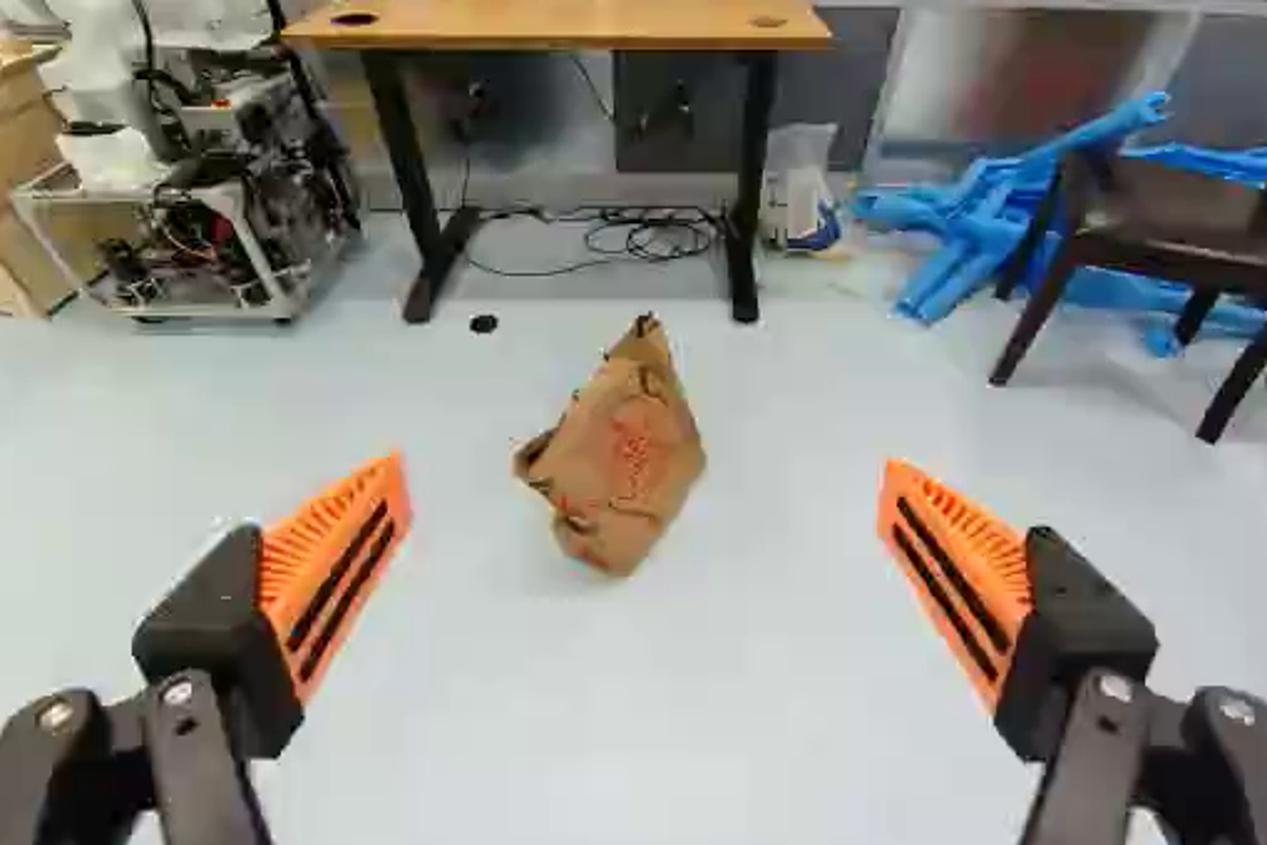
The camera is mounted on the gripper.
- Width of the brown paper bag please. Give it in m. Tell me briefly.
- The span of the brown paper bag from edge to edge is 0.338 metres.
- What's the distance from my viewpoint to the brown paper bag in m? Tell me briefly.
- From where the picture was taken, the brown paper bag is about 1.027 metres away.
